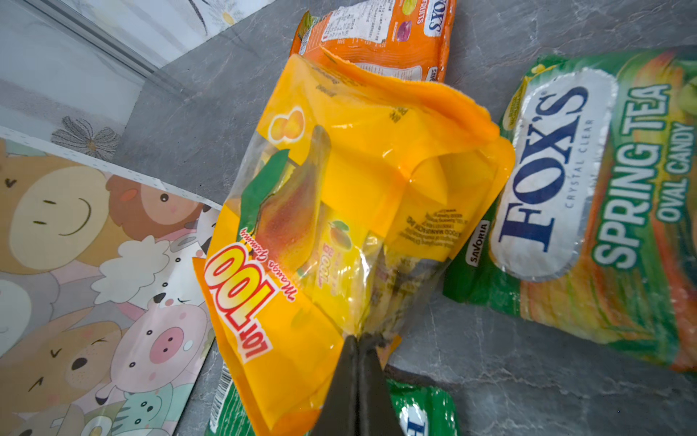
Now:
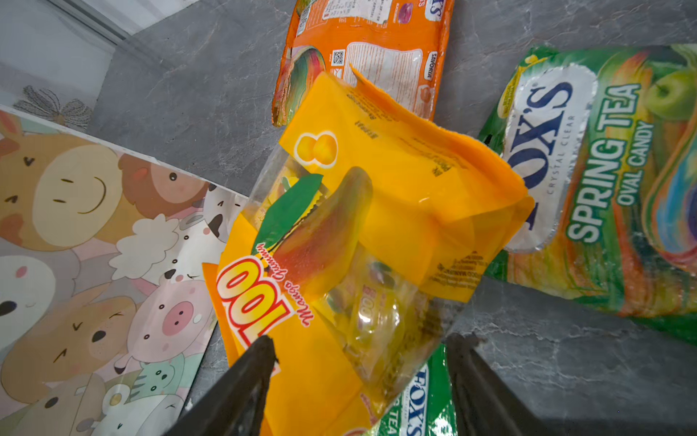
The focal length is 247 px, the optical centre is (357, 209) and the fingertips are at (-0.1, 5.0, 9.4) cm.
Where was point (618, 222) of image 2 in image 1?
[661, 243]
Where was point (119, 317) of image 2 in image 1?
[103, 343]
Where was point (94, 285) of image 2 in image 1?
[75, 309]
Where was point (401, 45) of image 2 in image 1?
[400, 63]
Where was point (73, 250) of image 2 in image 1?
[51, 273]
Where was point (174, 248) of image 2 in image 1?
[164, 271]
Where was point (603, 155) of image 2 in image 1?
[632, 161]
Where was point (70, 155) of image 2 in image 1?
[55, 176]
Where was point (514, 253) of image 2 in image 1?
[527, 282]
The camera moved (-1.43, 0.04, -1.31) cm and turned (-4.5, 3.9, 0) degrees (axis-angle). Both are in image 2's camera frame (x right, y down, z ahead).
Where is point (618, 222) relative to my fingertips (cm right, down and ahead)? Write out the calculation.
Same point in image 1: (661, 243)
Lens distortion: small
Without the rotation = (661, 243) rotated by (4.5, -3.9, 0) degrees = (620, 222)
Disparity in x = 620 - 618 = 2 px, too small to triangulate
Estimated depth ≈ 10.5 cm
Right of the camera = (x - centre x) × depth / focal length = (618 - 357) × 10.5 / 247 = 11.1 cm
Down from the camera = (y - centre y) × depth / focal length = (222 - 209) × 10.5 / 247 = 0.6 cm
Offset = (right, down, depth) - fingertips = (11.1, 0.6, 10.5) - (-0.1, 5.0, 9.4) = (11.2, -4.4, 1.1) cm
Between the fingers? no
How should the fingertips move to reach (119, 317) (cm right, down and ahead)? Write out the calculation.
Same point in image 1: (103, 343)
Lens distortion: small
Without the rotation = (103, 343) rotated by (4.5, -3.9, 0) degrees = (77, 328)
Disparity in x = 77 - 119 = -42 px
Pixels from centre = 77 - 357 = -280 px
Depth = (focal length × move right - pixels from centre × move ahead) / disparity = (247 × (-1.43) - (-280) × (-1.31)) / (-42) = (-353.21 - 366.8) / (-42) = -720.01 / (-42) = 17.1 cm
Right of the camera ≈ -16.5 cm
Down from the camera ≈ 7.0 cm
Offset = (right, down, depth) - fingertips = (-16.5, 7.0, 17.1) - (-0.1, 5.0, 9.4) = (-16.4, 2.0, 7.7) cm
Between the fingers? no
